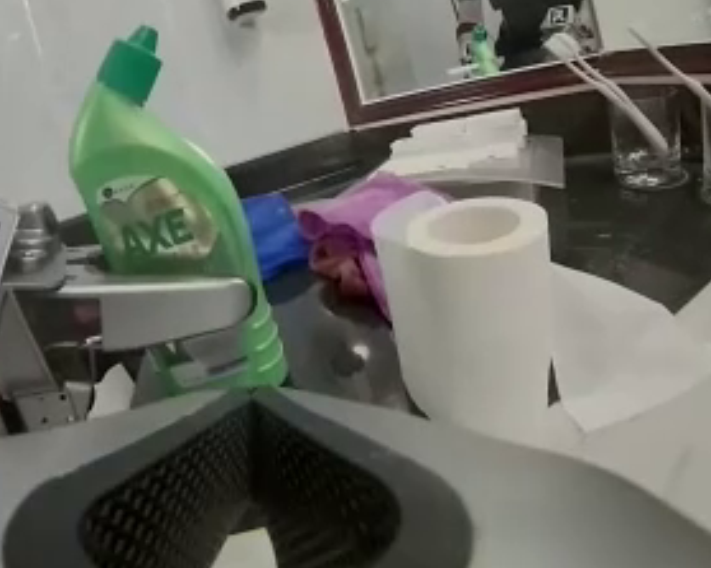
> what is distance of the spot at <544, 149> to the camera
Use a full sentence.
From where the picture was taken, the spot at <544, 149> is about 46 centimeters away.
> Find the real distance, not the image one, between the spot at <258, 408> and the spot at <544, 149>. Use a full sentence.
The distance from the spot at <258, 408> to the spot at <544, 149> is 48 centimeters.
> I'd like the distance from the camera to the spot at <248, 317>. Use a full sentence.
The spot at <248, 317> is at a depth of 21 centimeters.
> Distance of the spot at <294, 197> from the lens? Use a full sentence.
Relative to the camera, the spot at <294, 197> sits at a depth of 64 centimeters.
